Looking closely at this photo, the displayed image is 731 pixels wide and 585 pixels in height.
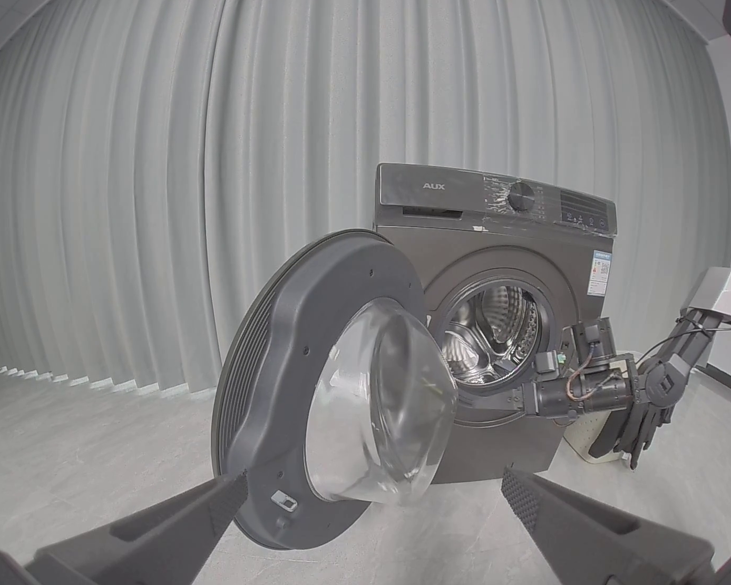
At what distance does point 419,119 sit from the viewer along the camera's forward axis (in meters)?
0.964

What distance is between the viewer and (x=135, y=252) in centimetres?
99.4

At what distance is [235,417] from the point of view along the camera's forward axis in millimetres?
207

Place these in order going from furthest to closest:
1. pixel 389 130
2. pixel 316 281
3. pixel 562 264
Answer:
1. pixel 389 130
2. pixel 562 264
3. pixel 316 281

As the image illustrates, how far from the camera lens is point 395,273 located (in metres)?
0.387

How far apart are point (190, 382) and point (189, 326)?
11.02 inches

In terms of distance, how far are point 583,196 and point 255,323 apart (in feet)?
2.326

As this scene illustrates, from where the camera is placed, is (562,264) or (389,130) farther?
(389,130)

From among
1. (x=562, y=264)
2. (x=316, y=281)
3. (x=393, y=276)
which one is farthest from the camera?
(x=562, y=264)

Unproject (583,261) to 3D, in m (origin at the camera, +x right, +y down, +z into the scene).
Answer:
(0.509, -0.091, 0.543)

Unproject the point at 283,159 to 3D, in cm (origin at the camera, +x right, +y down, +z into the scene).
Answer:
(-31.7, -52.4, 101.6)

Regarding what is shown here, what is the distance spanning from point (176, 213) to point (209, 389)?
806mm

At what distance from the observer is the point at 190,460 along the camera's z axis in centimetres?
72.6

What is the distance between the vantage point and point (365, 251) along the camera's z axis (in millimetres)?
326

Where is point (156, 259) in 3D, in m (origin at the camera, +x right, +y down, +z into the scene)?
(-0.912, -0.174, 1.039)

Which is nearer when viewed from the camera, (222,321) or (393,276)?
(393,276)

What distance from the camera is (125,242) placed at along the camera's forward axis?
991 millimetres

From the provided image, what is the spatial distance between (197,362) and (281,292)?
1.142 m

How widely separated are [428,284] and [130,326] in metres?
1.361

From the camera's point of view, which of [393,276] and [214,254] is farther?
[214,254]

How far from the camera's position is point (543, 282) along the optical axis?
563 mm

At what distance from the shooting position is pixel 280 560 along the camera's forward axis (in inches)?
17.04

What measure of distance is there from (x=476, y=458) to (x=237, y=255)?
111.9cm
